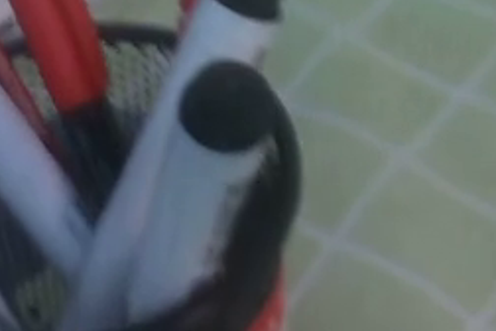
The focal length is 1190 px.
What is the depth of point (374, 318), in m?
0.328
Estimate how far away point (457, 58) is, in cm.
40.9
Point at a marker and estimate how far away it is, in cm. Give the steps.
Location: (229, 105)
Edge pixels: (160, 184), (241, 208)
Apparent span = √((241 − 160)² + (208 − 184)²) = 84 px
True span ≈ 1.4 cm
Distance = focal length × true span ÷ apparent span = 1190 × 1.4 ÷ 84 = 19.8 cm
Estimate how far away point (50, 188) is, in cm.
25.7
